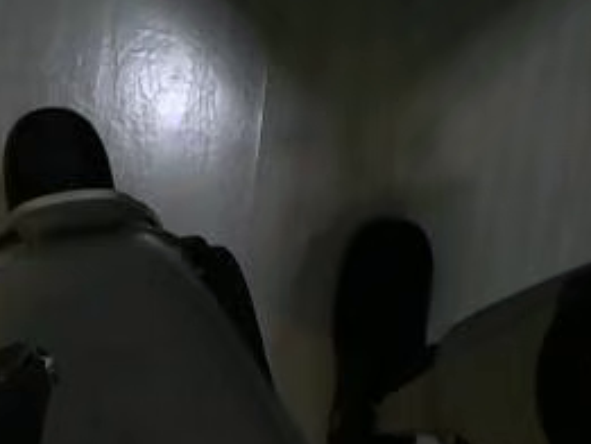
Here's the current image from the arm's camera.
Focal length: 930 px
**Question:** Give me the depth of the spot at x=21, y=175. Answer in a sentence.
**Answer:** In this image, the depth of the spot at x=21, y=175 is roughly 52.9 cm.

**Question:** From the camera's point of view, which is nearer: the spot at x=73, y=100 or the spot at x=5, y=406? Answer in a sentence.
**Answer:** In this photo, of the spot at x=73, y=100 and the spot at x=5, y=406, the one closer to the camera is the spot at x=5, y=406.

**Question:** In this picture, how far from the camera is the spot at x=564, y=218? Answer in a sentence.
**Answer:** From the lens, the spot at x=564, y=218 is about 64.8 cm away.

